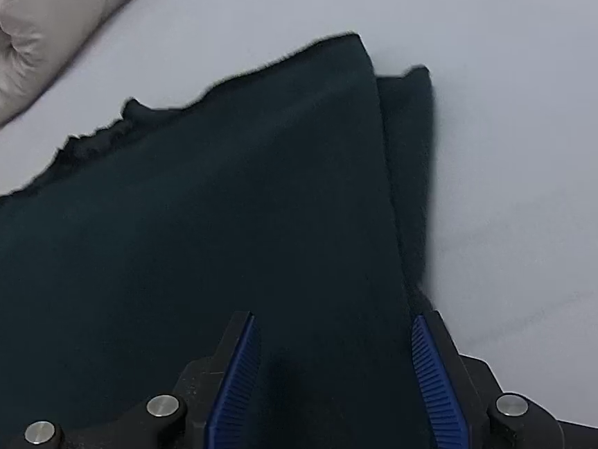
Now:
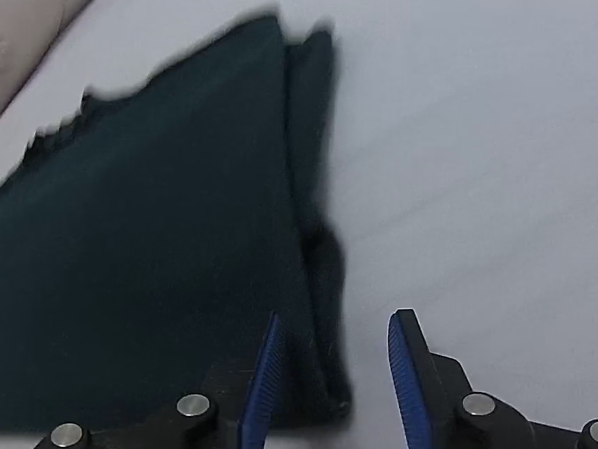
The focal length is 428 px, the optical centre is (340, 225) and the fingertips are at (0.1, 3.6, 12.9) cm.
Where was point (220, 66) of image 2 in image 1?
[298, 90]
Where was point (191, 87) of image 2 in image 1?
[260, 113]
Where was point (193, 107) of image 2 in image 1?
[264, 139]
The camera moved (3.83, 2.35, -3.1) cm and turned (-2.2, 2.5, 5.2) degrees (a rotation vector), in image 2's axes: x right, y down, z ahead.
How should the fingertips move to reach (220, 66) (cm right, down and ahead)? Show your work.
In image 1: (298, 90)
Lens distortion: too large to triangulate
Estimated depth ≈ 29.1 cm
Right of the camera ≈ -8.9 cm
Down from the camera ≈ -11.7 cm
Offset = (right, down, depth) - fingertips = (-8.9, -11.7, 29.1) - (0.1, 3.6, 12.9) = (-9.0, -15.3, 16.2) cm
Would closing now pinch that exact spot? no
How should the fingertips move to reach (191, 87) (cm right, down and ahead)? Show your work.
In image 1: (260, 113)
Lens distortion: too large to triangulate
Estimated depth ≈ 29.1 cm
Right of the camera ≈ -11.0 cm
Down from the camera ≈ -10.2 cm
Offset = (right, down, depth) - fingertips = (-11.0, -10.2, 29.1) - (0.1, 3.6, 12.9) = (-11.1, -13.8, 16.2) cm
Would closing now pinch that exact spot? no
